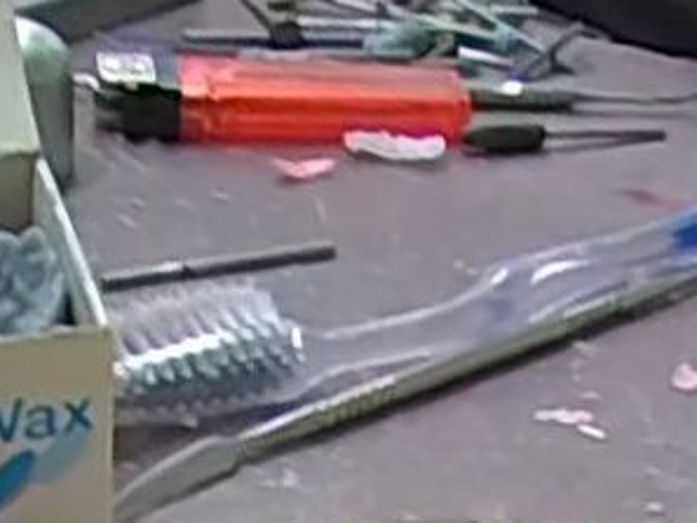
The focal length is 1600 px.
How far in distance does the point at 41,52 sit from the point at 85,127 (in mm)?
29

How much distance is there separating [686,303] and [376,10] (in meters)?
0.149

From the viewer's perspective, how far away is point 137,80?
339 mm

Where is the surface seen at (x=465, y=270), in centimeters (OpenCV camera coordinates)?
(2.2, 0.2, 29.5)

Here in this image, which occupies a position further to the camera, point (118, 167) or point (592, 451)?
point (118, 167)

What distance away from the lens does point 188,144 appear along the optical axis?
13.22 inches

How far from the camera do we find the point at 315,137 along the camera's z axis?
1.114 ft

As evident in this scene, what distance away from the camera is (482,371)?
10.27 inches

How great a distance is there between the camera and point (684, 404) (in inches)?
10.19

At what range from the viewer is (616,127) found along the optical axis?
36.7cm

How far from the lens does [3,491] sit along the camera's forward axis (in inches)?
7.88

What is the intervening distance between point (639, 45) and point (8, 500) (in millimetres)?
259

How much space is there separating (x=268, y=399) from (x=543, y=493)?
0.045m

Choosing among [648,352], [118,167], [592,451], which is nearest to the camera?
[592,451]

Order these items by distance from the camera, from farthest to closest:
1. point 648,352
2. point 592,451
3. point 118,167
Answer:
1. point 118,167
2. point 648,352
3. point 592,451

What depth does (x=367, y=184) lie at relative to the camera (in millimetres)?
328

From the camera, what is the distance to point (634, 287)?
290 millimetres

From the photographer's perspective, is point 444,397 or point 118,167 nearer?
point 444,397

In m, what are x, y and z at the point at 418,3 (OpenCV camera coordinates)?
(0.019, -0.069, 0.425)

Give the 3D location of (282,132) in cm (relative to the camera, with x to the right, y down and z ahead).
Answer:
(-1.4, -2.7, 34.1)

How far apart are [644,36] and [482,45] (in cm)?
4.9

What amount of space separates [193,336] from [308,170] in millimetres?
94

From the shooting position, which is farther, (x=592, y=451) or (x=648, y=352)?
(x=648, y=352)
